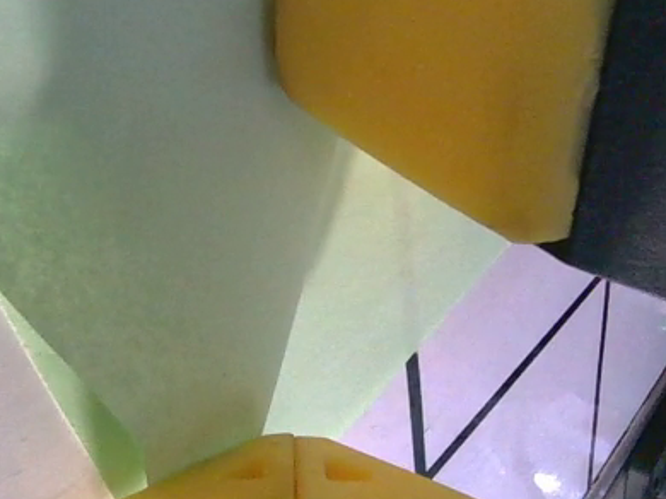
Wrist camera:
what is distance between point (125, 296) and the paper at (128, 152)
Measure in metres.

Close to 0.017 m.

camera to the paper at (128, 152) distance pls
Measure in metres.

Its depth is about 0.072 m.

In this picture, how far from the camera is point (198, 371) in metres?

0.089 m, roughly.

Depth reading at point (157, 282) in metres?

Approximately 0.080 m.

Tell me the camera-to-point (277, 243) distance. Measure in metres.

Looks like 0.094 m.

